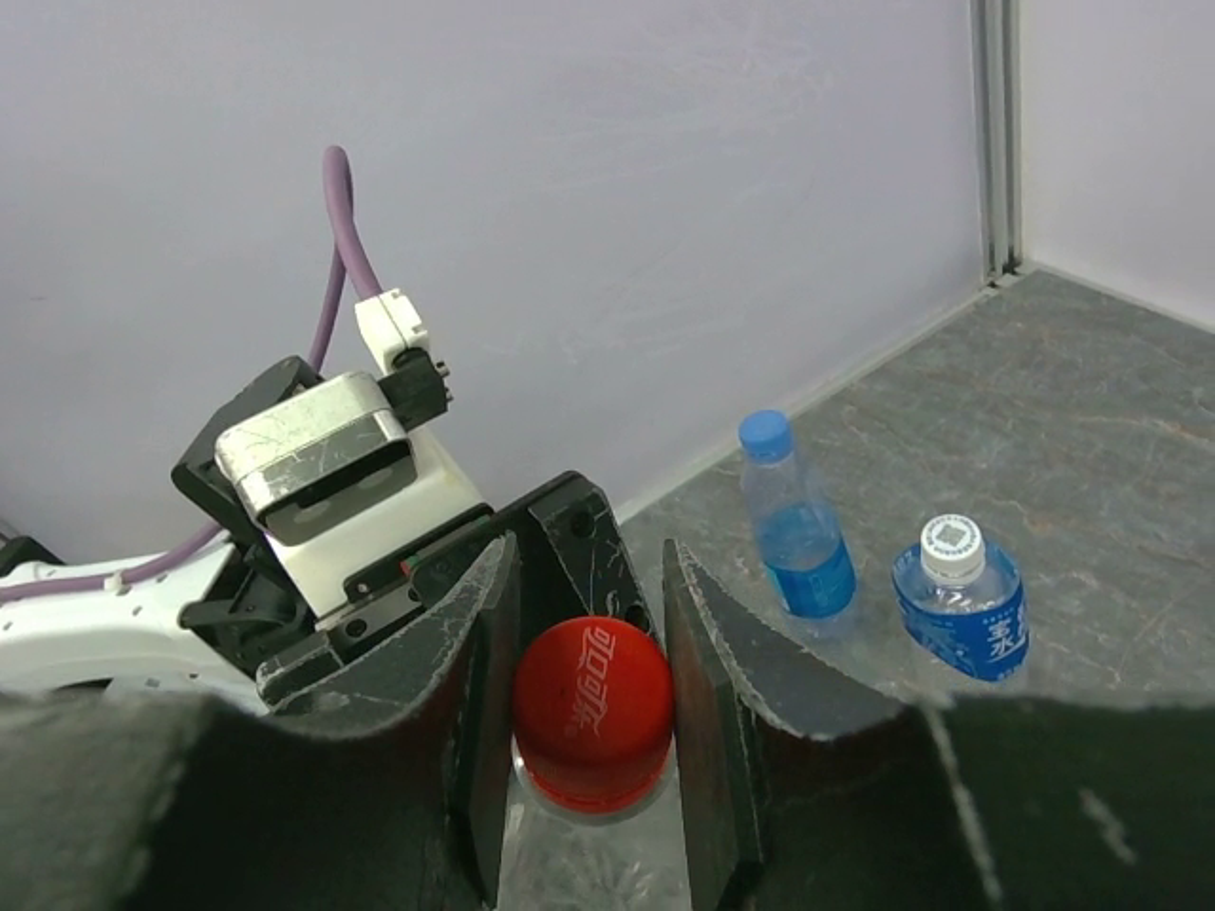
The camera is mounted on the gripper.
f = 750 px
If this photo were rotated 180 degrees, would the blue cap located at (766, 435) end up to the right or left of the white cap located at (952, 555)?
right
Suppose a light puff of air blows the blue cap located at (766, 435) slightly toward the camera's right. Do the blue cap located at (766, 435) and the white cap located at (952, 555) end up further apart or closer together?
closer together
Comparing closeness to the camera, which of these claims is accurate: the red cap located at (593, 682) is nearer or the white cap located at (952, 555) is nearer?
the red cap is nearer
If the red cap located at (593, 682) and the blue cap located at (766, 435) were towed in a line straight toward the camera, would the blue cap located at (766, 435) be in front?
no
